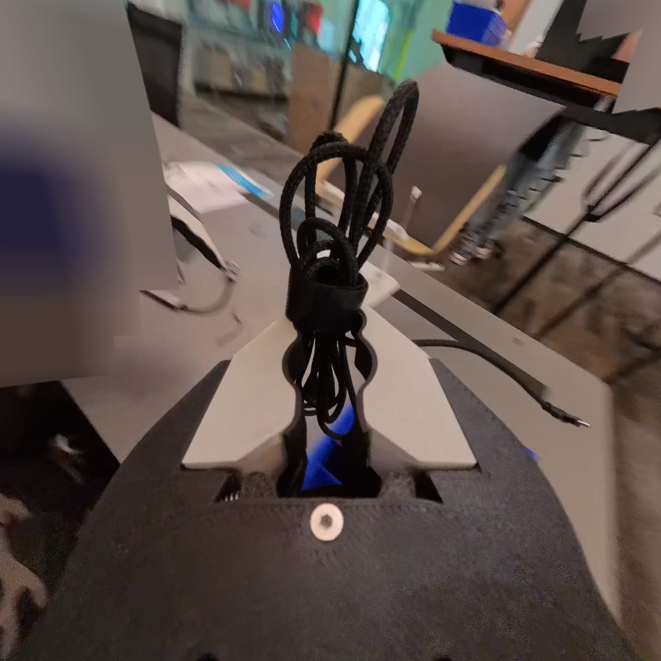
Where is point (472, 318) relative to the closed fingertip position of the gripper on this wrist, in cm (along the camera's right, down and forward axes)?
(35.2, -1.5, 53.5)

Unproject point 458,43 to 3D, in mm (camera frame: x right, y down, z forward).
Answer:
(586, -1318, 1275)

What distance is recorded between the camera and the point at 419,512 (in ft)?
0.167

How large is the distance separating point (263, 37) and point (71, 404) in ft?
20.761

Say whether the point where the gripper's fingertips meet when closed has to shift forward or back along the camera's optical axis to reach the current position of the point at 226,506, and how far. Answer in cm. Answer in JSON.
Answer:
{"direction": "back", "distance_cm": 10.1}

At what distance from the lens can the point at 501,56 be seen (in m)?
1.213

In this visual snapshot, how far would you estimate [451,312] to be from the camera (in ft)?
2.240

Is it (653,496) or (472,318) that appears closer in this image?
(472,318)

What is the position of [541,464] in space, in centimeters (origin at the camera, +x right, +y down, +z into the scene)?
(34.0, 21.7, 44.8)

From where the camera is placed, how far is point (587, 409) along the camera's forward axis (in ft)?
1.844

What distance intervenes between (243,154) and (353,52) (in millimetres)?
3007

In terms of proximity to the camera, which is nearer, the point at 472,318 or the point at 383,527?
the point at 383,527

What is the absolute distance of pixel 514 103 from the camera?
52.8 centimetres

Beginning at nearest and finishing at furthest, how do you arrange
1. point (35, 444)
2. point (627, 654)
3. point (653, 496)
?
1. point (627, 654)
2. point (35, 444)
3. point (653, 496)

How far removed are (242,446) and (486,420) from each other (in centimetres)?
6.3

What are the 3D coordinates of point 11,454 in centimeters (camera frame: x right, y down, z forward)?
(-44.5, 17.3, 38.7)

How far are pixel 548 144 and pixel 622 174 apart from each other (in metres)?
0.582

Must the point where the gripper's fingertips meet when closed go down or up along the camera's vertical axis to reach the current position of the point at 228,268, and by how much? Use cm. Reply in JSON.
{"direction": "up", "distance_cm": 11.7}

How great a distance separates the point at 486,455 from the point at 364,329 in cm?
5.8

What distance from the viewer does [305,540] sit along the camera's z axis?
0.154 feet

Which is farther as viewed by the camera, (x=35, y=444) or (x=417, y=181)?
(x=417, y=181)

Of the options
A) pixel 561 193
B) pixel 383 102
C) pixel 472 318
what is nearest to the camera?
pixel 383 102

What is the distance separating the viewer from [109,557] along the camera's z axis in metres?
0.048

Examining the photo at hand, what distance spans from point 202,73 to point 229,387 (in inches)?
240.27

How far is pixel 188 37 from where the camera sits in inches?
156.42

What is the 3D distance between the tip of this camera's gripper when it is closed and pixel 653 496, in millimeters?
2061

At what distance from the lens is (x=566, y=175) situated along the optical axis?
10.946ft
